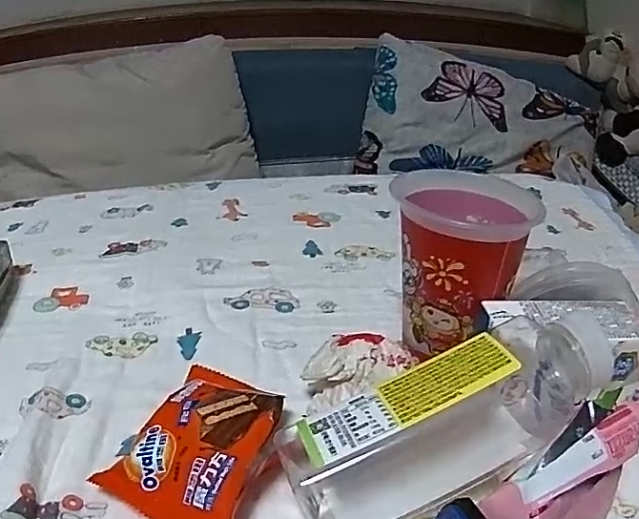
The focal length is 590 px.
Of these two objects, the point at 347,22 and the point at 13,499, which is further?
the point at 347,22

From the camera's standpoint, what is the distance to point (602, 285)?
0.326 metres

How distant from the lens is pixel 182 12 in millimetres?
1519

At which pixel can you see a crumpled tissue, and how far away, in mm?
[347,359], 304 mm

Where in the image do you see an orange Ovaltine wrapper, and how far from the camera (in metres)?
[190, 459], 0.253 metres

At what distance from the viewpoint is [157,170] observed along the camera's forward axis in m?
1.149

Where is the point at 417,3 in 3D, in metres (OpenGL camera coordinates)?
(0.375, 0.891, -1.909)

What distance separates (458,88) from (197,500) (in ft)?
3.972

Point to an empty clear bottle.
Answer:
(409,444)

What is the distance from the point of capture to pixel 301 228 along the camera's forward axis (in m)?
0.544

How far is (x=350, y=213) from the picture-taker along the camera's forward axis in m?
0.578

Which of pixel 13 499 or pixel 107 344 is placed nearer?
pixel 13 499

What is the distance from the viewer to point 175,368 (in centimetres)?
36.3

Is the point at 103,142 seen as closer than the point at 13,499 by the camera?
No

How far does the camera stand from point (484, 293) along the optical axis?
0.319 meters

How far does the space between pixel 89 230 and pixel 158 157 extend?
0.649 meters

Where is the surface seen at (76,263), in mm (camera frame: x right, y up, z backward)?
(-207, -1, -477)

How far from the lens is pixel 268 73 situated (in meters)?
1.299

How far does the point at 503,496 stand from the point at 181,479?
14.2cm

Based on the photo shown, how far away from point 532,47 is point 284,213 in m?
1.442
